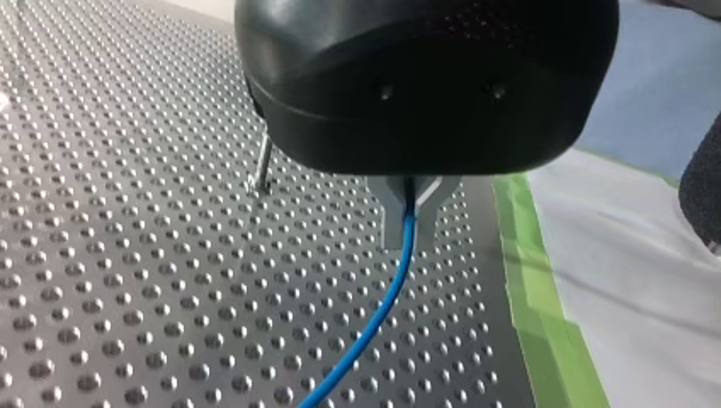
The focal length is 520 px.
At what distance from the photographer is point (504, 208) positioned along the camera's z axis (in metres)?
0.485

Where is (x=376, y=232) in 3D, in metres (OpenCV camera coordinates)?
(0.008, 0.009, 0.380)

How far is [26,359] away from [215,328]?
0.261 ft

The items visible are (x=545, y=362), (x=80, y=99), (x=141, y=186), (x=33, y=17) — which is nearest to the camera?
(x=545, y=362)

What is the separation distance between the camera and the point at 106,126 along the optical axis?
39.1 cm

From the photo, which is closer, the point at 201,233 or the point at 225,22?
the point at 201,233

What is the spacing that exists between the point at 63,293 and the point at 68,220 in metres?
0.060

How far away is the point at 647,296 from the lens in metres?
0.445

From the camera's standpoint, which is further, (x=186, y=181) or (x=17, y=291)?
(x=186, y=181)

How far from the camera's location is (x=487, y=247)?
16.26 inches

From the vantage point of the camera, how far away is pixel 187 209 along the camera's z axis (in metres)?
0.335

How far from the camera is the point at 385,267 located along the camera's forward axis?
0.349 m

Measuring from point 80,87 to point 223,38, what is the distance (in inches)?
10.24

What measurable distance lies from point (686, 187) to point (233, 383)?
0.637 meters

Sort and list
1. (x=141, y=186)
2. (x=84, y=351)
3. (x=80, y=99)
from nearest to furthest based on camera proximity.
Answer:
(x=84, y=351) < (x=141, y=186) < (x=80, y=99)

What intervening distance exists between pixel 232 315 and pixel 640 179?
25.07 inches

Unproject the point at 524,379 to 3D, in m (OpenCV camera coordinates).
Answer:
(0.091, 0.092, 0.298)

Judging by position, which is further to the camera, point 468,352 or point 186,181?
point 186,181

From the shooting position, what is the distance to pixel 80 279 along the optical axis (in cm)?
26.1

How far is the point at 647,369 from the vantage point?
1.147ft

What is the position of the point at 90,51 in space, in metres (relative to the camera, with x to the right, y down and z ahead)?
(-0.264, -0.162, 0.498)

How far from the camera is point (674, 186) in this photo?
0.734 m

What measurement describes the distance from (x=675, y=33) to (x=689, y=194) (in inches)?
21.42
